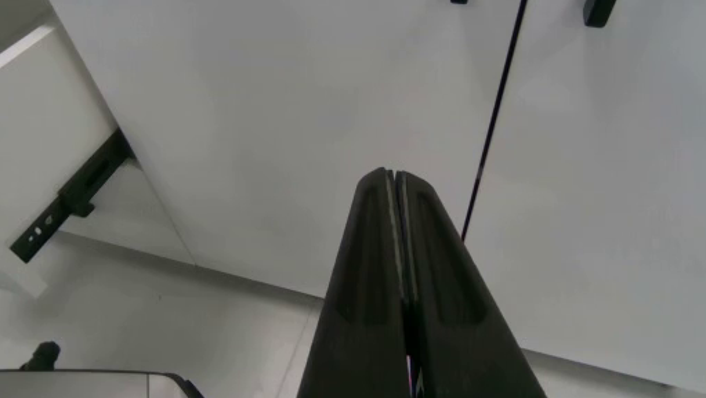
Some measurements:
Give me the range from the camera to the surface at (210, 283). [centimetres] Estimated at 80.6 centimetres.
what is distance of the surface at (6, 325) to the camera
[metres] I'd estimate 0.778 metres.
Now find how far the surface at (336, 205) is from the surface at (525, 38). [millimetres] They're about 280 millimetres apart.
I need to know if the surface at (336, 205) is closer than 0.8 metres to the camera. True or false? true
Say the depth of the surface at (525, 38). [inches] Depth: 11.6 inches.
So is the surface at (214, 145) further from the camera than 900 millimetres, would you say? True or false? false
